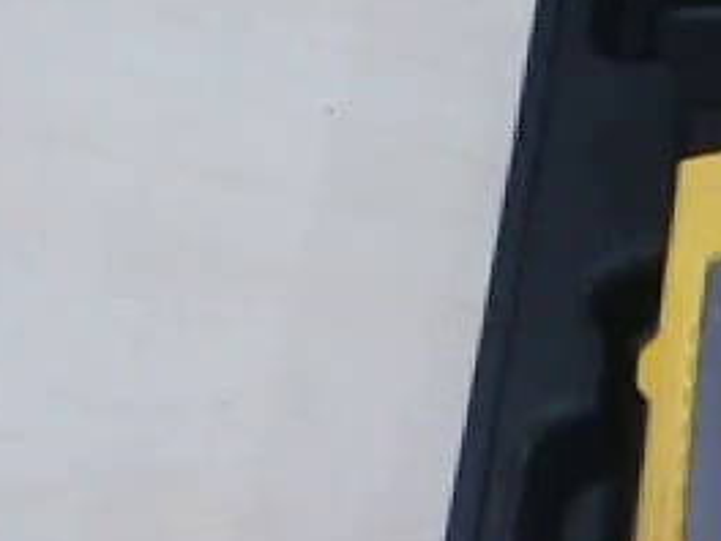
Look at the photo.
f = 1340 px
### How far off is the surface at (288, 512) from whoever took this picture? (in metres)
0.215 m.

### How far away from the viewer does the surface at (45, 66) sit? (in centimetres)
27.3 cm.

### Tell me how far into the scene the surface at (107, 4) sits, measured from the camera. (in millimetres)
277 mm.

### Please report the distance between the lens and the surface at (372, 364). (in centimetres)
22.3 cm.

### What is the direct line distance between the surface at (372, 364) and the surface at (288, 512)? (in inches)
1.1 in.

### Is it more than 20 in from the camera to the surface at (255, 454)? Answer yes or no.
No.

